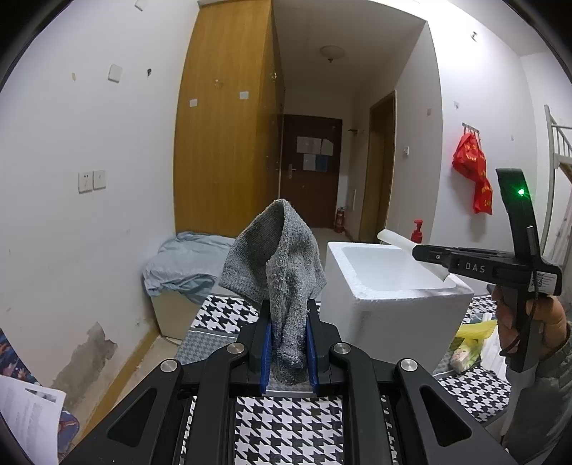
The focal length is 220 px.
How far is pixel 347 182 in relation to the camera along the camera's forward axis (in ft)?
12.256

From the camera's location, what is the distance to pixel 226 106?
1.183m

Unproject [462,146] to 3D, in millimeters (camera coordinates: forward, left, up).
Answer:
(1037, -1205, 708)

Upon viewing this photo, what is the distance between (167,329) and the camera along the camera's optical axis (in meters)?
1.171

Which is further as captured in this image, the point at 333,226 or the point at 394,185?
the point at 333,226

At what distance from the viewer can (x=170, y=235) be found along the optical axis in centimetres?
141.7

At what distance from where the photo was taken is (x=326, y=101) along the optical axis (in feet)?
10.690

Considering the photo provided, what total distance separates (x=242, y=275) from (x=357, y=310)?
137mm

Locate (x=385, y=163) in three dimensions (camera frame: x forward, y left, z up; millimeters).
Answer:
(2270, -1156, 1003)

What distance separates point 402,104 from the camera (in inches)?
61.89

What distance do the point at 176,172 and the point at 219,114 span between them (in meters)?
0.499

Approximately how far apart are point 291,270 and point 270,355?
0.042 metres

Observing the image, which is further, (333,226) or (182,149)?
(333,226)

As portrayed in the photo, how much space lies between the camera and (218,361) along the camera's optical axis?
0.070 metres

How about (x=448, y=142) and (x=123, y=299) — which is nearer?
(x=123, y=299)

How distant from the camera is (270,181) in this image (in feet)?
8.193

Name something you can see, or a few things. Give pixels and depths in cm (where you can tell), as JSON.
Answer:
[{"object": "grey knitted sock", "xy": [277, 264], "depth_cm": 10.1}, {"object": "blue sheet", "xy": [182, 264], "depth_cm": 112.4}, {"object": "white foam box", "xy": [389, 286]}]

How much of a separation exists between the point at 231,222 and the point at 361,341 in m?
1.363
